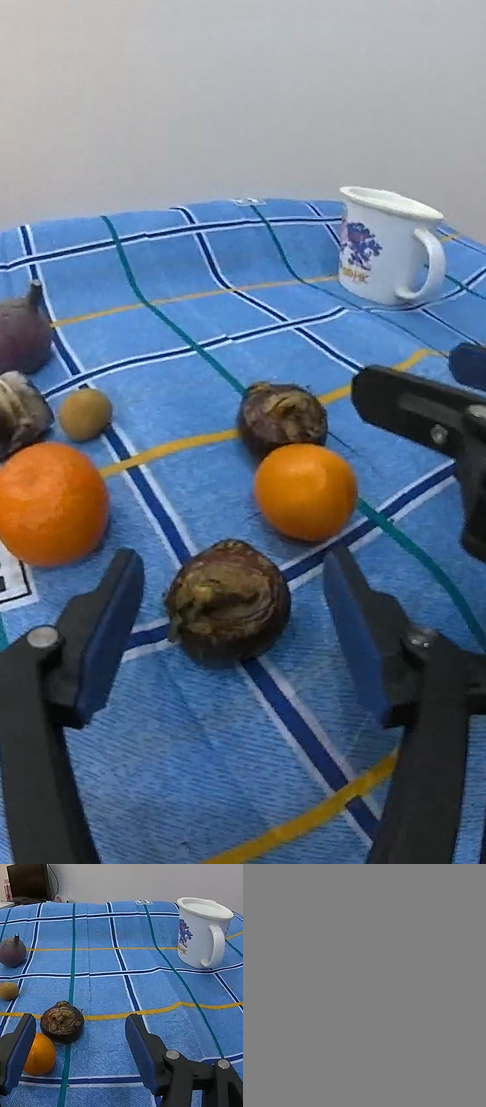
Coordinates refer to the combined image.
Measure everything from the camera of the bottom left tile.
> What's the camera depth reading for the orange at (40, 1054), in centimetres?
13.1 cm or so.
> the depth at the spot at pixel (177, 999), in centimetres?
The camera is 21.7 cm from the spot at pixel (177, 999).
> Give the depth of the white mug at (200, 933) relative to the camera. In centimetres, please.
About 25.4 cm.
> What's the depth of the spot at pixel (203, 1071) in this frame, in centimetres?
Approximately 7.5 cm.
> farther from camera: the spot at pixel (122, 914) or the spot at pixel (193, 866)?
The spot at pixel (193, 866), I'd say.
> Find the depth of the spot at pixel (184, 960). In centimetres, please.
Approximately 30.4 cm.
